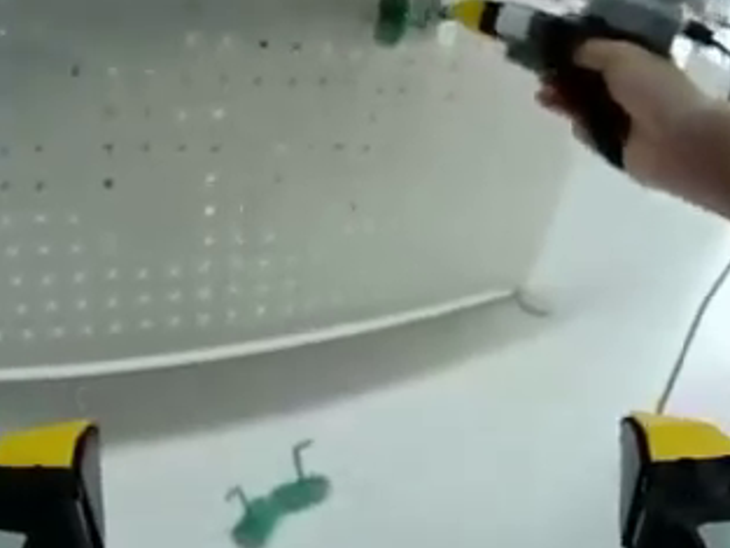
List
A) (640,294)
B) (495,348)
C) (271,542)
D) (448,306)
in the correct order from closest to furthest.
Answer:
(271,542), (495,348), (448,306), (640,294)

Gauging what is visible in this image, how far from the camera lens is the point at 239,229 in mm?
383

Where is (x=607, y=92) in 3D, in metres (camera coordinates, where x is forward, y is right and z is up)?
(0.267, 0.152, 0.108)

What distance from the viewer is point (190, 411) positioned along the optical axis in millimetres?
383

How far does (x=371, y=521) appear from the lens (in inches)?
13.11

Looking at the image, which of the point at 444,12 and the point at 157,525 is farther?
the point at 444,12

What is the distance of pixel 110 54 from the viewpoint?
0.26 metres

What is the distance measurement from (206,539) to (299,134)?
0.30 m

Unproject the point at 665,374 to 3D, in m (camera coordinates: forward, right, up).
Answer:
(0.543, 0.380, -0.142)

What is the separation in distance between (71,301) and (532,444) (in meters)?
0.41

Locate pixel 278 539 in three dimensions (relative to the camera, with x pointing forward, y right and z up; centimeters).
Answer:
(30.3, -5.7, -18.5)

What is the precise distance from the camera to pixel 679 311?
69.6 centimetres

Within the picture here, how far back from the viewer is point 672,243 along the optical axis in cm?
96.5

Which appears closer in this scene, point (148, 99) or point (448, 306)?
point (148, 99)

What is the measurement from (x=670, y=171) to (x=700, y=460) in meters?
0.22

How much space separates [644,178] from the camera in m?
0.27

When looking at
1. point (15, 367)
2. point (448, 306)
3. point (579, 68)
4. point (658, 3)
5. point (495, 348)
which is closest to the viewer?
point (658, 3)

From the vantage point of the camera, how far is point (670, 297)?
0.74 meters

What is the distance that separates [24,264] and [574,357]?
56.4 centimetres

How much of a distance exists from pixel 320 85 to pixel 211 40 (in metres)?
0.09

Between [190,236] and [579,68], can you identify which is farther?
[190,236]

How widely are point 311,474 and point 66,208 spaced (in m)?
0.26

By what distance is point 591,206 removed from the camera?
3.480ft
